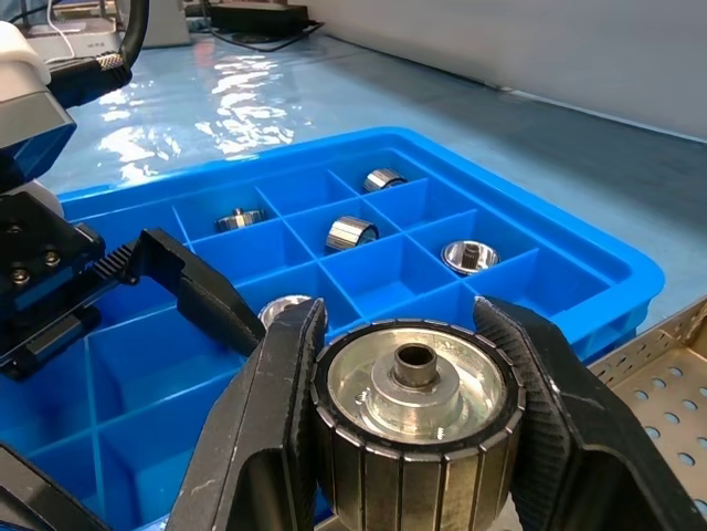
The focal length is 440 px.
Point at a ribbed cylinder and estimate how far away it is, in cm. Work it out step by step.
Location: (350, 233)
Opposite edges: (327, 237), (373, 225)
Size in pixels = sqrt((373 - 327)**2 + (237 - 225)**2) = 48 px
Actual size ~ 2.7 cm
Distance from the camera = focal length * actual size / size in pixels = 440 * 2.7 / 48 = 24.8 cm
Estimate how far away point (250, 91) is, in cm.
61.8
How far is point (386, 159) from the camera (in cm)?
32.9
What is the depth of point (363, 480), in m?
0.064
